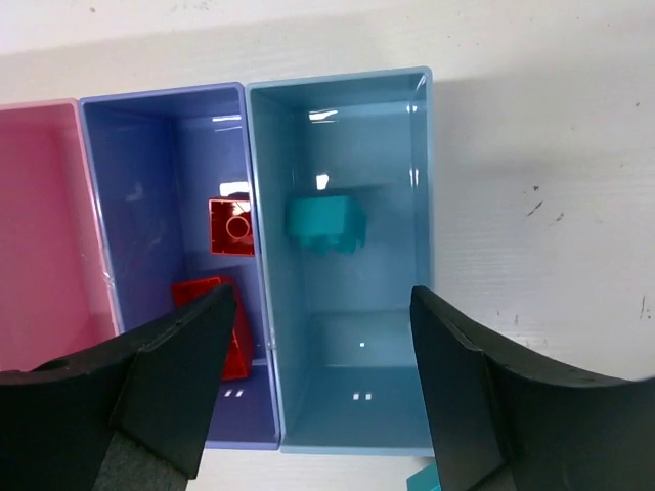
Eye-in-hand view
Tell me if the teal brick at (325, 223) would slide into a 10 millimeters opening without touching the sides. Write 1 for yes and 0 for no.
0
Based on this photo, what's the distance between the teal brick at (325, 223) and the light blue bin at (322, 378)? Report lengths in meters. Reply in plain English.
The straight-line distance between the teal brick at (325, 223) and the light blue bin at (322, 378) is 0.102 meters.
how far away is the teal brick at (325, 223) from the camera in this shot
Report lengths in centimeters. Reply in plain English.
Seen from the camera, the teal brick at (325, 223) lies at a depth of 20.1 centimeters.
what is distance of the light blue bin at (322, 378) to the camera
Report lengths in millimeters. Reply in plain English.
The light blue bin at (322, 378) appears at a camera distance of 244 millimeters.
